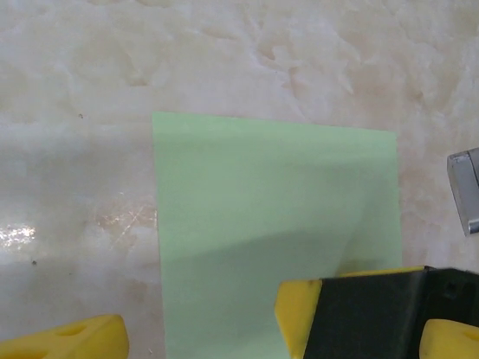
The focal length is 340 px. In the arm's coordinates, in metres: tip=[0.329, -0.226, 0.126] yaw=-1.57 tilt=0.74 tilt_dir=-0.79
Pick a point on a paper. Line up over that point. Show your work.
Paper: pixel (268, 202)
Where the gripper would land: (164, 278)
Offset right in the picture: about 0.066 m
Offset up in the picture: about 0.045 m
Picture right, in the arm's axes = (cos(yaw), sin(yaw)) = (cos(-1.57), sin(-1.57)) = (0.001, -1.000)
Picture up, in the arm's axes = (-sin(yaw), cos(yaw)) = (1.000, 0.001)
Move = offset right * picture right + offset up * picture up = 0.066 * (0.001, -1.000) + 0.045 * (1.000, 0.001) = (0.045, -0.066) m
Target = tip + move = (0.329, -0.226) + (0.045, -0.066) = (0.374, -0.292) m
Distance to move = sqrt(0.045^2 + (-0.066)^2) = 0.080 m
Lined up to begin with (within 0.02 m)? 0.080 >= 0.02, so no
